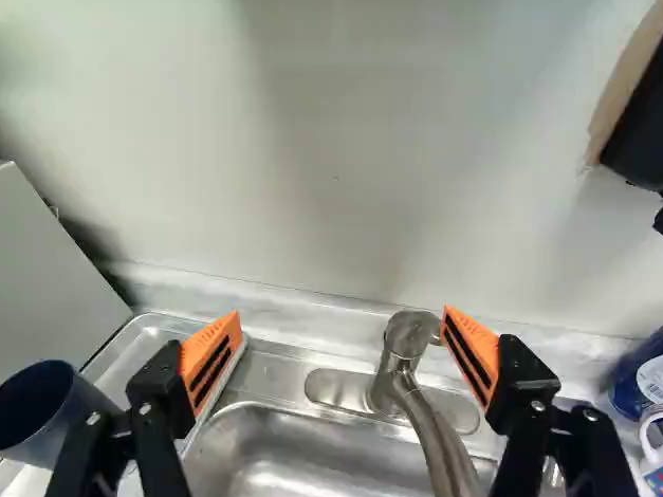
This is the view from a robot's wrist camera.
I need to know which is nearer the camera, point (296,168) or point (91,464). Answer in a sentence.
The nearer to the camera, of point (296,168) and point (91,464), is point (91,464).

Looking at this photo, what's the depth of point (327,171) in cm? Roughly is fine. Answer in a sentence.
The camera's distance to point (327,171) comes out to 30cm.

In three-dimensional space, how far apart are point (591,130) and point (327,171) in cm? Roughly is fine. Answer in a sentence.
A string stretched from point (591,130) to point (327,171) would measure 25cm.

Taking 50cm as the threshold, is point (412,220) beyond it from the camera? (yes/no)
No

